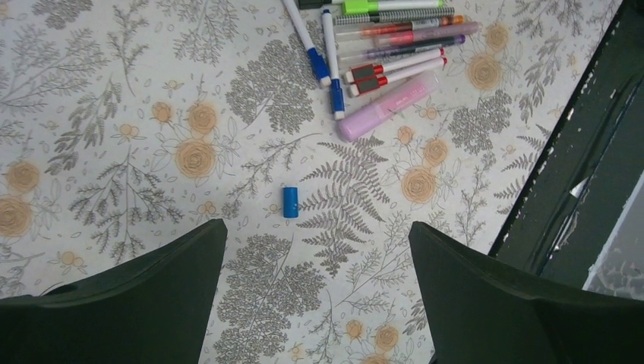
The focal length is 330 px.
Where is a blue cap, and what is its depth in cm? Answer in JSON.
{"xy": [289, 208], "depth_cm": 33.0}
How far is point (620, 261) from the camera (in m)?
0.393
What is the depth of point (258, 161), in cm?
33.6
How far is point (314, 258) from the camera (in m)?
0.349
